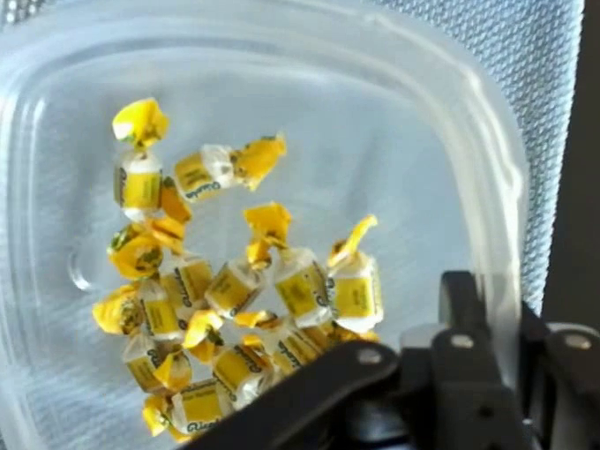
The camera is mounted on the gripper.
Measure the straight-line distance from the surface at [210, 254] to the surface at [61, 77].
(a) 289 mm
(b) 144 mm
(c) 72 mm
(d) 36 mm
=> c
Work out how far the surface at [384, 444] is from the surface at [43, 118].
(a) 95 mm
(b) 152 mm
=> b
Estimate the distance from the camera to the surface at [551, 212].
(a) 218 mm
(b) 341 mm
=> b
